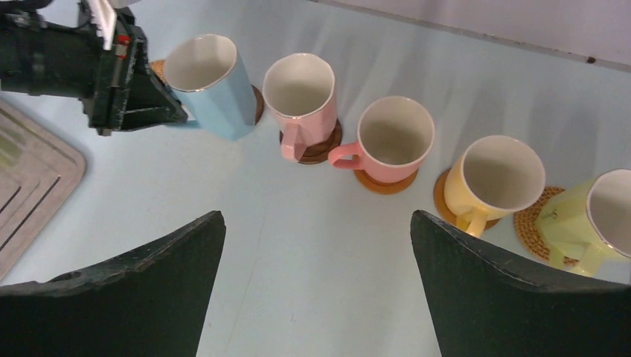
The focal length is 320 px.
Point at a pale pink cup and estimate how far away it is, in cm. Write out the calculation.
Pixel: (298, 82)
Edges: (289, 56), (317, 143)
Apparent size = √((317 - 289)² + (143 - 56)²) = 91 px
True size ≈ 10.9 cm
Depth = focal length · true size / apparent size = 320 · 10.9 / 91 = 38.3 cm
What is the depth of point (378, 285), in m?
0.40
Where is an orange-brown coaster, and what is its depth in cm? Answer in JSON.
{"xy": [524, 219], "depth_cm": 39.8}
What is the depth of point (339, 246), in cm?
41.7
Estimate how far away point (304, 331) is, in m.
0.39
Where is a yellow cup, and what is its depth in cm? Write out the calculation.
Pixel: (583, 219)
Edges: (576, 186), (609, 259)
Apparent size = √((609 - 576)² + (259 - 186)²) = 80 px
True size ≈ 7.1 cm
Depth = focal length · true size / apparent size = 320 · 7.1 / 80 = 28.4 cm
